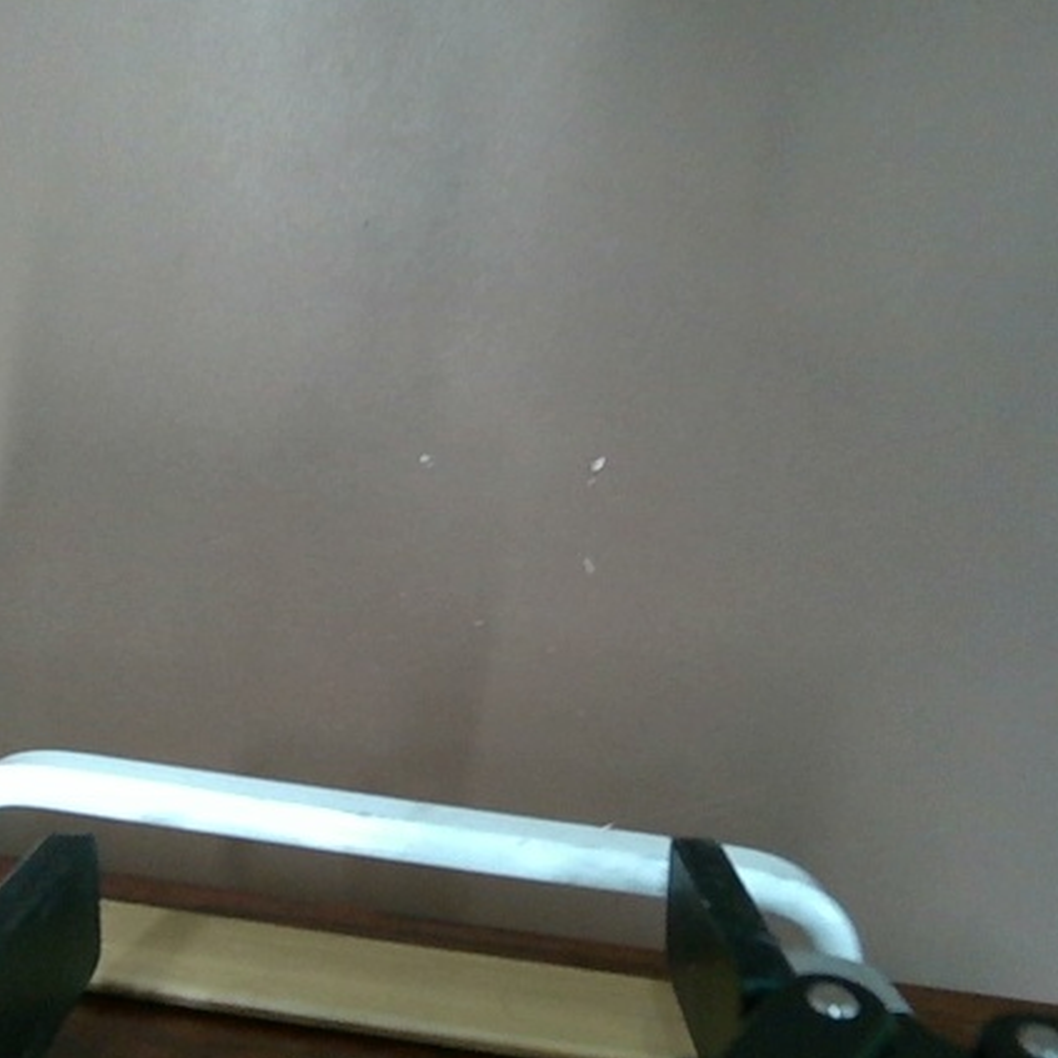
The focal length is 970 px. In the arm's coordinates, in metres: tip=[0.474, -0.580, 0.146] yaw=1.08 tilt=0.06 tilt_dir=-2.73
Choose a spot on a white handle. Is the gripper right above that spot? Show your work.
White handle: pixel (93, 786)
Where the gripper would land: (389, 861)
Error right in the picture ≈ -0.054 m
Error up in the picture ≈ 0.014 m
Picture right, in the arm's axes = (cos(yaw), sin(yaw)) = (cos(1.08), sin(1.08)) = (0.471, 0.882)
Picture up, in the arm's axes = (-sin(yaw), cos(yaw)) = (-0.882, 0.471)
Move = error right × picture right + error up × picture up = -0.054 × (0.471, 0.882) + 0.014 × (-0.882, 0.471) = (-0.038, -0.041) m
Goal = tip + move = (0.474, -0.580) + (-0.038, -0.041) = (0.436, -0.621) m
Length of the move = √((-0.038)² + (-0.041)²) = 0.056 m
Lined up (within 0.02 m)? 0.056 ≥ 0.02, so no
